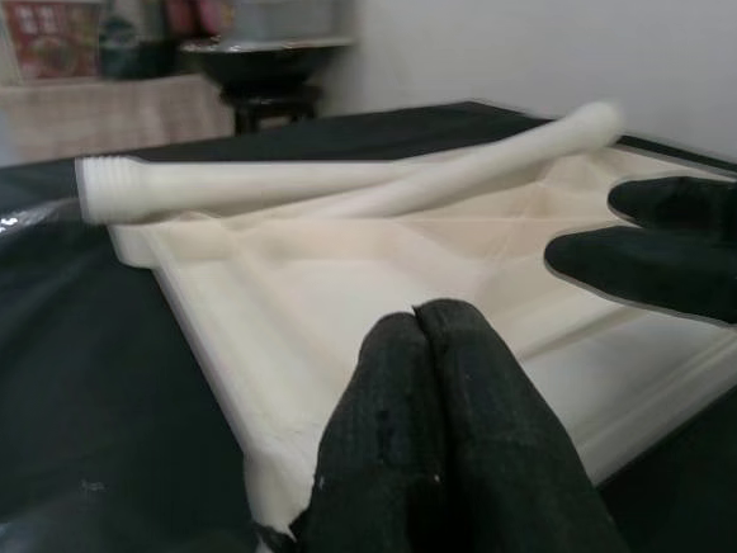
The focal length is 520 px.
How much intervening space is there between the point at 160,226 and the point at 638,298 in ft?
1.025

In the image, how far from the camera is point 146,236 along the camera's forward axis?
357 mm

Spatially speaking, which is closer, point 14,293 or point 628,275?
point 628,275

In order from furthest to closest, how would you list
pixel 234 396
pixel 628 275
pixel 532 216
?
pixel 532 216, pixel 234 396, pixel 628 275

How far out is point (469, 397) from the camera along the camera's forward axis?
67mm

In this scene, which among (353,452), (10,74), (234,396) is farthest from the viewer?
(10,74)

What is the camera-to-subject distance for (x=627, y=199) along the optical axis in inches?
8.88

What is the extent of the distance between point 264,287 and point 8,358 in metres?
0.145

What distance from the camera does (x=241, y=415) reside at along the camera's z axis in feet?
0.679

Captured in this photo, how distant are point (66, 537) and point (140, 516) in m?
0.026

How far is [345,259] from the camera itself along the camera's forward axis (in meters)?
0.359

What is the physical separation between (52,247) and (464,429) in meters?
0.442

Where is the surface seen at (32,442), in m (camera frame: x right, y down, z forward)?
(-0.152, 0.075, 0.239)

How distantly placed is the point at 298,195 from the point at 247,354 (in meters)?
0.189

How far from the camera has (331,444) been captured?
0.066 m

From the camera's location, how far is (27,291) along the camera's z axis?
1.181 feet

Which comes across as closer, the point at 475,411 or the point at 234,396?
the point at 475,411

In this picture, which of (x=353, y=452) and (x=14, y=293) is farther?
(x=14, y=293)

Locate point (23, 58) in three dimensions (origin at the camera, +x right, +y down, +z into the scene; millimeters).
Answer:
(-807, -510, 1222)

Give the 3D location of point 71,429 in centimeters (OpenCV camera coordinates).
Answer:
(-13.8, 7.1, 24.5)

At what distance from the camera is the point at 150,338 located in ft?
0.991

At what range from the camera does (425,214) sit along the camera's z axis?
0.404m

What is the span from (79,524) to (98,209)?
0.221 meters
